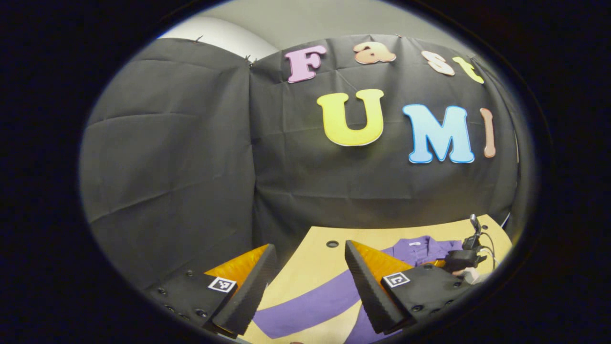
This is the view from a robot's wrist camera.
Question: The light wooden table seen at (x=315, y=263) vs pixel (x=401, y=85): is the first one nearer the camera? Answer yes or no.
Answer: yes

Question: What is the distance between the camera and pixel (x=330, y=177)?
Answer: around 0.855m

Question: Estimate depth: pixel (x=264, y=66).
Answer: around 0.946m

Question: which is nearer, pixel (x=335, y=107) or pixel (x=284, y=286)
Answer: pixel (x=284, y=286)

Question: Pixel (x=221, y=198) vs pixel (x=273, y=284): is the first one farther from the camera? Answer yes or no.
Answer: yes

Question: How far is pixel (x=273, y=284) away from the light wooden table seen at (x=315, y=263)?
Answer: around 0.195m

